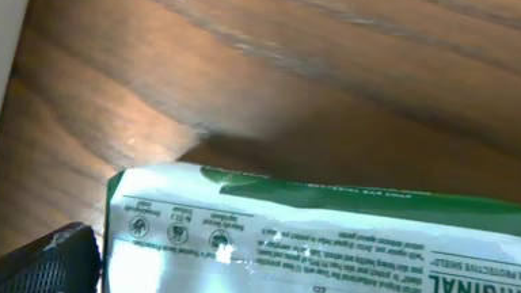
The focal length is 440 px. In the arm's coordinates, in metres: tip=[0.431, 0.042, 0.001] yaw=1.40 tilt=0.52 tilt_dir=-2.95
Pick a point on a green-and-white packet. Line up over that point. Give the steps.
Green-and-white packet: pixel (261, 262)
Where the gripper would land: (303, 265)
Gap right in the picture ~ -0.005 m
Gap up in the picture ~ 0.004 m
Picture right, in the arm's axes = (cos(yaw), sin(yaw)) = (cos(1.40), sin(1.40)) = (0.170, 0.985)
Picture up, in the arm's axes = (-sin(yaw), cos(yaw)) = (-0.985, 0.170)
Move = gap right * picture right + gap up * picture up = -0.005 * (0.170, 0.985) + 0.004 * (-0.985, 0.170) = (-0.005, -0.004) m
New position = tip + move = (0.431, 0.042) + (-0.005, -0.004) = (0.426, 0.038) m
Distance to move = sqrt((-0.005)**2 + (-0.004)**2) = 0.006 m
Lined up already (within 0.02 m)? 0.006 < 0.02, so yes
